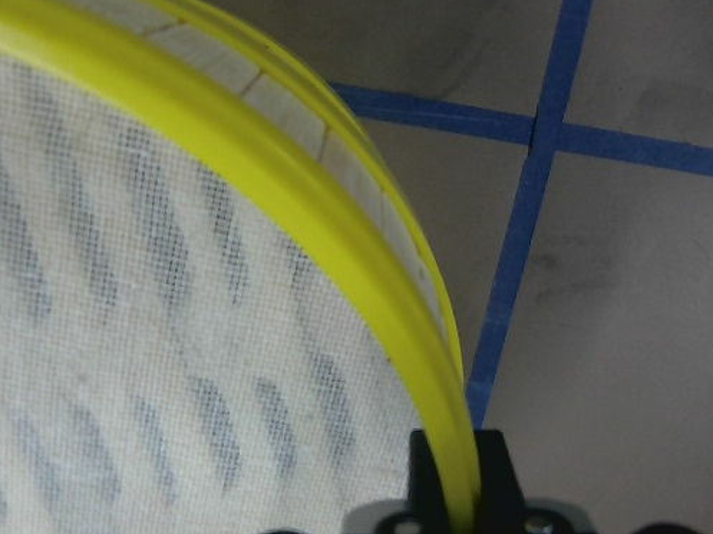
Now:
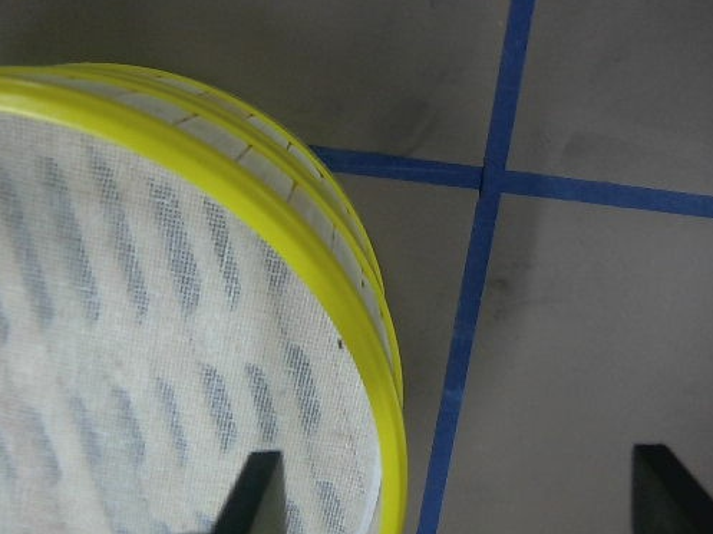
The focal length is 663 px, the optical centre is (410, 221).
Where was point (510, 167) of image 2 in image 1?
[568, 119]
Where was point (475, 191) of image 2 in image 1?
[524, 147]
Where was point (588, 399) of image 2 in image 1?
[640, 399]
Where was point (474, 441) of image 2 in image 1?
hidden
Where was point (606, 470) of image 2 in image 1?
[653, 479]
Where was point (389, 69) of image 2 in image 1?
out of view
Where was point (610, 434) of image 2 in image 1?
[662, 439]
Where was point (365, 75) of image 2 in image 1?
out of view
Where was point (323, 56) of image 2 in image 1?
out of view
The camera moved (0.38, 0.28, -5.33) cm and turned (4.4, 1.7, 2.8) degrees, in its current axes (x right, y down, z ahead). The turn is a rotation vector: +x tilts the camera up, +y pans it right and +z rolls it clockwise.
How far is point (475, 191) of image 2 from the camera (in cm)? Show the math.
Match in image 1: (524, 147)
Lens distortion: small
With the camera's turn undone = (524, 147) rotated by (-4.4, -1.7, -2.8) degrees = (501, 193)
Shift in x = 501 - 475 = 26 px
Pixels from centre = 501 - 410 = 91 px
Depth = (focal length · move right - pixels from centre · move ahead) / shift = (663 · 0.38 - 91 · (-5.33)) / 26 = (251.94 - (-485.03)) / 26 = 736.97 / 26 = 28.3 cm
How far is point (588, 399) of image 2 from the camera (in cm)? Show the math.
Match in image 1: (640, 399)
Lens distortion: small
With the camera's turn undone = (640, 399) rotated by (-4.4, -1.7, -2.8) degrees = (633, 441)
Shift in x = 633 - 588 = 45 px
Pixels from centre = 633 - 410 = 223 px
Depth = (focal length · move right - pixels from centre · move ahead) / shift = (663 · 0.38 - 223 · (-5.33)) / 45 = (251.94 - (-1188.59)) / 45 = 1440.53 / 45 = 32.0 cm
